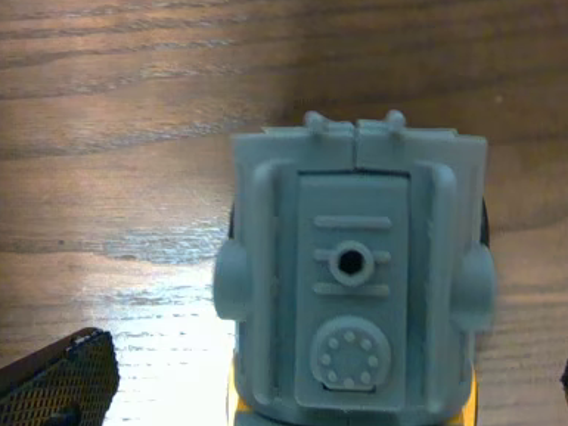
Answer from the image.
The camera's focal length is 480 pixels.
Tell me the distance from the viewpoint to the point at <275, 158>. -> Approximately 7.8cm.
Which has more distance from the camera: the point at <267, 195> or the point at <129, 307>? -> The point at <129, 307>.
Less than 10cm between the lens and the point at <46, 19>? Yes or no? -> No.
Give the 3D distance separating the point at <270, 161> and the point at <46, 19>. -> Approximately 11.0cm.
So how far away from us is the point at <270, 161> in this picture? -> Approximately 7.8cm.
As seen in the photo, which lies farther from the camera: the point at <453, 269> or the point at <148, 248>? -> The point at <148, 248>.
